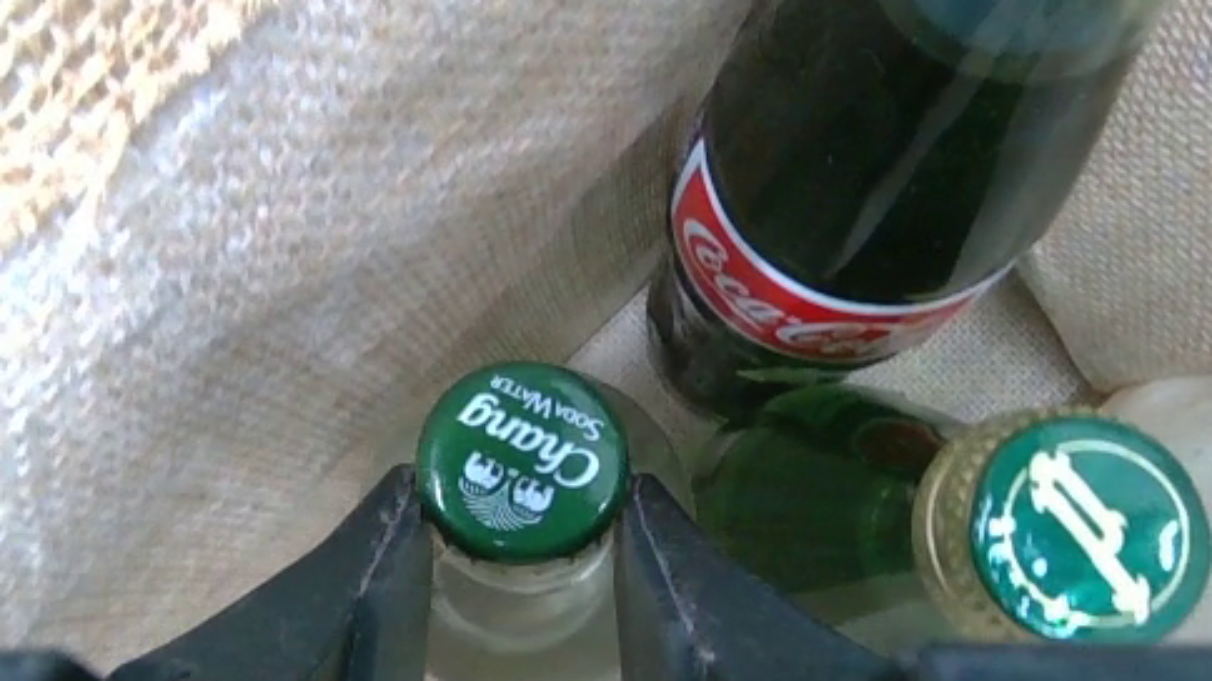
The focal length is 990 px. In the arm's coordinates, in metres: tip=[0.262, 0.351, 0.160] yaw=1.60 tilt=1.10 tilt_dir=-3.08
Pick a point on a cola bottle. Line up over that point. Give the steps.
Cola bottle: pixel (910, 101)
Spot straight below the gripper: (522, 492)
Error right in the picture ≈ 0.047 m
Error up in the picture ≈ 0.039 m
Picture right, in the arm's axes = (cos(yaw), sin(yaw)) = (cos(1.60), sin(1.60)) = (-0.029, 1.000)
Picture up, in the arm's axes = (-sin(yaw), cos(yaw)) = (-1.000, -0.029)
Move = error right · picture right + error up · picture up = 0.047 · (-0.029, 1.000) + 0.039 · (-1.000, -0.029) = (-0.040, 0.046) m
Target = tip + move = (0.262, 0.351) + (-0.040, 0.046) = (0.222, 0.397) m
Distance to move = √((-0.040)² + 0.046²) = 0.061 m
Lined up already (within 0.02 m)? 0.061 ≥ 0.02, so no
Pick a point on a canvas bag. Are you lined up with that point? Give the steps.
Canvas bag: pixel (341, 161)
Spot straight below the gripper: (522, 492)
Error right in the picture ≈ -0.013 m
Error up in the picture ≈ 0.025 m
Picture right, in the arm's axes = (cos(yaw), sin(yaw)) = (cos(1.60), sin(1.60)) = (-0.029, 1.000)
Picture up, in the arm's axes = (-sin(yaw), cos(yaw)) = (-1.000, -0.029)
Move = error right · picture right + error up · picture up = -0.013 · (-0.029, 1.000) + 0.025 · (-1.000, -0.029) = (-0.025, -0.014) m
Target = tip + move = (0.262, 0.351) + (-0.025, -0.014) = (0.237, 0.337) m
Distance to move = √((-0.025)² + (-0.014)²) = 0.029 m
Lined up (within 0.02 m)? 0.029 ≥ 0.02, so no
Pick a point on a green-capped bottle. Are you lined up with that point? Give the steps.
Green-capped bottle: pixel (1042, 524)
Spot straight below the gripper: (522, 492)
Error right in the picture ≈ 0.057 m
Error up in the picture ≈ -0.009 m
Picture right, in the arm's axes = (cos(yaw), sin(yaw)) = (cos(1.60), sin(1.60)) = (-0.029, 1.000)
Picture up, in the arm's axes = (-sin(yaw), cos(yaw)) = (-1.000, -0.029)
Move = error right · picture right + error up · picture up = 0.057 · (-0.029, 1.000) + (-0.009) · (-1.000, -0.029) = (0.007, 0.057) m
Target = tip + move = (0.262, 0.351) + (0.007, 0.057) = (0.269, 0.408) m
Distance to move = √(0.007² + 0.057²) = 0.057 m
Lined up (within 0.02 m)? 0.057 ≥ 0.02, so no
